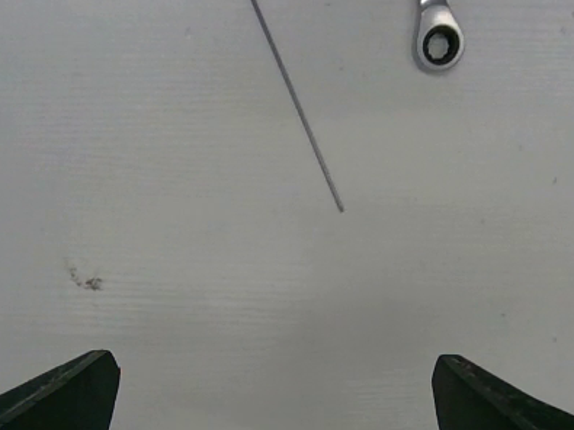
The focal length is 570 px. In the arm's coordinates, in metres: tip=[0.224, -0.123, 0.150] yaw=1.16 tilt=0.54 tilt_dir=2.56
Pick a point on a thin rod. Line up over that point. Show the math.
Thin rod: pixel (287, 80)
Going straight down, the gripper lands at: (256, 237)
Error right in the image ~ 0.015 m
Error up in the image ~ 0.072 m
Image right, in the arm's axes = (cos(yaw), sin(yaw)) = (cos(1.16), sin(1.16)) = (0.399, 0.917)
Image up, in the arm's axes = (-sin(yaw), cos(yaw)) = (-0.917, 0.399)
Move = error right * image right + error up * image up = 0.015 * (0.399, 0.917) + 0.072 * (-0.917, 0.399) = (-0.060, 0.042) m
Goal = tip + move = (0.224, -0.123) + (-0.060, 0.042) = (0.164, -0.081) m
Distance to move = sqrt((-0.060)**2 + 0.042**2) = 0.073 m
Already lined up (within 0.02 m)? 0.073 >= 0.02, so no
